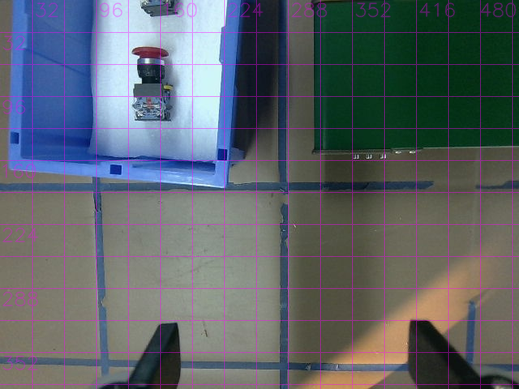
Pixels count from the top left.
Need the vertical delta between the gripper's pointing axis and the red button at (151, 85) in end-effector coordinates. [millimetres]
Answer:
148 millimeters up
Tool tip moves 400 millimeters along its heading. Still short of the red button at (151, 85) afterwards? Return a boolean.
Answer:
false
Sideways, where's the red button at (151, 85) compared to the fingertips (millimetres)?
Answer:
134 millimeters to the left
